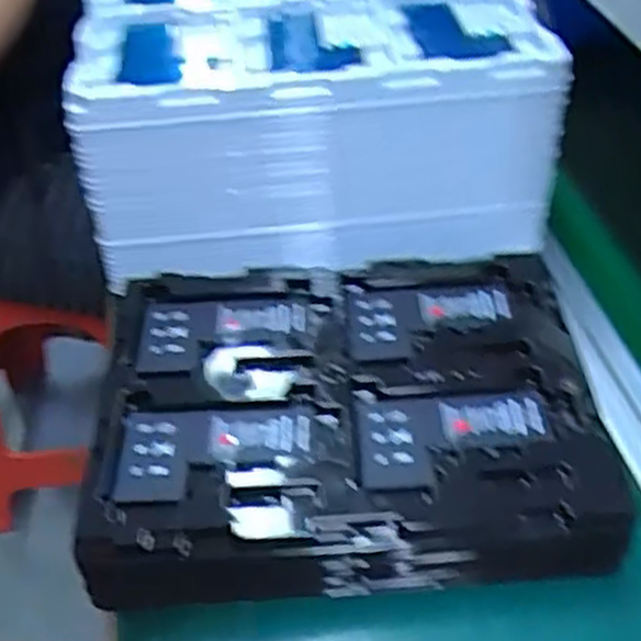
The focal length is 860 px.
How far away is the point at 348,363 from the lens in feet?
1.669

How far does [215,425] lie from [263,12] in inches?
13.57

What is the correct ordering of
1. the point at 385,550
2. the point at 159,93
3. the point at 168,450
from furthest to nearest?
the point at 159,93 > the point at 168,450 > the point at 385,550

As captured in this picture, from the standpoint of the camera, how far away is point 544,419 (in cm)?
47.1

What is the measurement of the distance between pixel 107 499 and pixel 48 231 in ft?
2.109

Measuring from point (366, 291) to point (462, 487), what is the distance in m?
0.167

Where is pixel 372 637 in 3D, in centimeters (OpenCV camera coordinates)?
(2.6, 16.0, 42.2)

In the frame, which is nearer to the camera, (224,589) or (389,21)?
(224,589)

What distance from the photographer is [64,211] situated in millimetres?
992

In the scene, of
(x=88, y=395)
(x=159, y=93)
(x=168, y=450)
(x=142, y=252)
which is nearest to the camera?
(x=168, y=450)

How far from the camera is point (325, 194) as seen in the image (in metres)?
0.605

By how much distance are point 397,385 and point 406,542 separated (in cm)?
10.2

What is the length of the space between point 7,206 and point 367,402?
67.9cm

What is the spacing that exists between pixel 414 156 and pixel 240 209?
12.4cm

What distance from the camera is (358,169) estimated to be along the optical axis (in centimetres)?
59.8

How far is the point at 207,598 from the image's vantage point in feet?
1.440

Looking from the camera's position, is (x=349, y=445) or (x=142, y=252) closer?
(x=349, y=445)

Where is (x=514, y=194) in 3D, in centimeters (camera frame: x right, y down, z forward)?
(13.7, -8.8, 61.2)

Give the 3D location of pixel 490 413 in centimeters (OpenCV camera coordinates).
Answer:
(9.4, 5.2, 47.1)

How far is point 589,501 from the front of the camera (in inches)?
16.50

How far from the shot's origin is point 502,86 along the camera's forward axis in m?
0.570

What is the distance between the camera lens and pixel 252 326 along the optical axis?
1.775 feet

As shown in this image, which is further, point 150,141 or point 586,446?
point 150,141
